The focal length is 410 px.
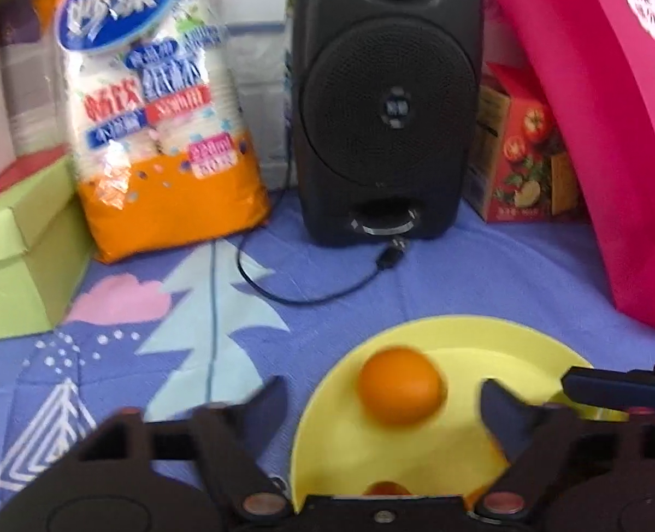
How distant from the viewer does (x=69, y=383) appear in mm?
206

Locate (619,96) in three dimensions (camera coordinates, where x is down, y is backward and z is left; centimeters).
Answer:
(-11.9, -20.3, -18.9)

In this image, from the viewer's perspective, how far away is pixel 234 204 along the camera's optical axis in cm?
29.7

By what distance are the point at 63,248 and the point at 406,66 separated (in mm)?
266

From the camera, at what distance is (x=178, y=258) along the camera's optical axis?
0.294 metres

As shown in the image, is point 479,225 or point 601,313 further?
point 479,225

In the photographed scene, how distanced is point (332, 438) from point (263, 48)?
311 mm

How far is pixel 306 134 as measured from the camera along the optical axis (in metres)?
0.253

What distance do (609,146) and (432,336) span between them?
18.4 centimetres

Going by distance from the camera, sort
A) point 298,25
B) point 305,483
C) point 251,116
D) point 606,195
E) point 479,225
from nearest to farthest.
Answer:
point 305,483 → point 298,25 → point 606,195 → point 479,225 → point 251,116

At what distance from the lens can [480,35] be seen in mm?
226

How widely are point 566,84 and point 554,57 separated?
24mm

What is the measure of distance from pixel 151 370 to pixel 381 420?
136mm

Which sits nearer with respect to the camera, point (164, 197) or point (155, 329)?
point (155, 329)

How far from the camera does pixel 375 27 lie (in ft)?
0.698

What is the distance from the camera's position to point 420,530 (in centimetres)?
5.0

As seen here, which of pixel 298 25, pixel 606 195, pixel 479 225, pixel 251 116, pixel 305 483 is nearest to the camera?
pixel 305 483

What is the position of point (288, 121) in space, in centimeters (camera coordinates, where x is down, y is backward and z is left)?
(-13.5, -36.6, 3.9)

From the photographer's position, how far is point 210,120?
10.62 inches

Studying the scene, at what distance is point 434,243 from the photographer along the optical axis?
31.0 centimetres

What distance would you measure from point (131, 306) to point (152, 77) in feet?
0.517

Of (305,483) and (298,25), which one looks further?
(298,25)

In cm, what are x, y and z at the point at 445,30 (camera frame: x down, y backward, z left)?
(-14.9, -21.8, -6.9)
